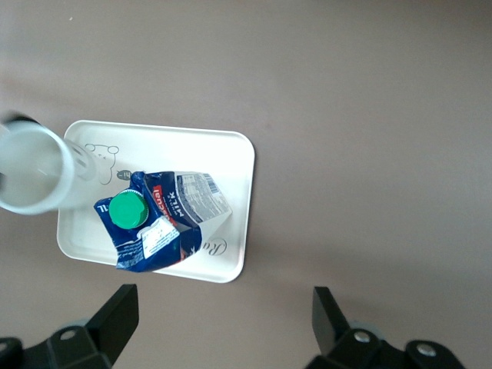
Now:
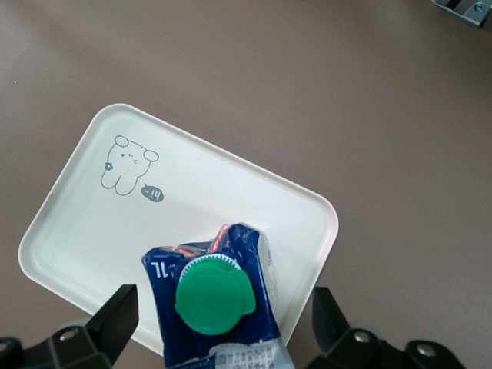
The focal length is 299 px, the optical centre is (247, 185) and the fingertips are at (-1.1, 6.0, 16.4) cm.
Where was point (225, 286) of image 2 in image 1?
[128, 203]
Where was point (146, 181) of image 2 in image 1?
[117, 168]
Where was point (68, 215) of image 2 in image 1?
[78, 211]
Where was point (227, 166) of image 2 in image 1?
[165, 135]
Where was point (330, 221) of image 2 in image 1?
[248, 146]
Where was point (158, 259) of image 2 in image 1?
[101, 203]
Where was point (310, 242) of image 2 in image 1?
[240, 167]
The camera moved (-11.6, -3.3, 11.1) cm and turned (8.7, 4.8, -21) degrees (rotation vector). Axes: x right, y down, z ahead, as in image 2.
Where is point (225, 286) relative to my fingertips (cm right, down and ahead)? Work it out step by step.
Match in image 1: (128, 203)
Lens distortion: small
Without the rotation = (128, 203) rotated by (-8.7, -4.8, 21) degrees = (90, 199)
Shift in x = 90 - 225 = -135 px
Pixels from centre = 90 - 247 = -157 px
Depth = (focal length * move right - pixels from centre * move ahead) / shift = (299 * (-11.6) - (-157) * 11.1) / (-135) = (-3468.4 - (-1742.7)) / (-135) = -1725.7 / (-135) = 12.8 cm
Right of the camera = (x - centre x) * depth / focal length = (225 - 247) * 12.8 / 299 = -0.9 cm
Down from the camera = (y - centre y) * depth / focal length = (286 - 185) * 12.8 / 299 = 4.3 cm
Offset = (right, down, depth) - fingertips = (-0.9, 4.3, 12.8) - (-1.1, 6.0, 16.4) = (0.2, -1.7, -3.6) cm
Between the fingers? no
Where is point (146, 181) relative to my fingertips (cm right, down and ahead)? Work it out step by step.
Match in image 1: (117, 168)
Lens distortion: small
Without the rotation = (117, 168) rotated by (-8.7, -4.8, 21) degrees = (95, 161)
Shift in x = 95 - 146 = -51 px
Pixels from centre = 95 - 247 = -152 px
Depth = (focal length * move right - pixels from centre * move ahead) / shift = (299 * (-11.6) - (-152) * 11.1) / (-51) = (-3468.4 - (-1687.2)) / (-51) = -1781.2 / (-51) = 34.9 cm
Right of the camera = (x - centre x) * depth / focal length = (146 - 247) * 34.9 / 299 = -11.8 cm
Down from the camera = (y - centre y) * depth / focal length = (181 - 185) * 34.9 / 299 = -0.5 cm
Offset = (right, down, depth) - fingertips = (-11.8, -0.5, 34.9) - (-1.1, 6.0, 16.4) = (-10.7, -6.5, 18.5) cm
Between the fingers? no
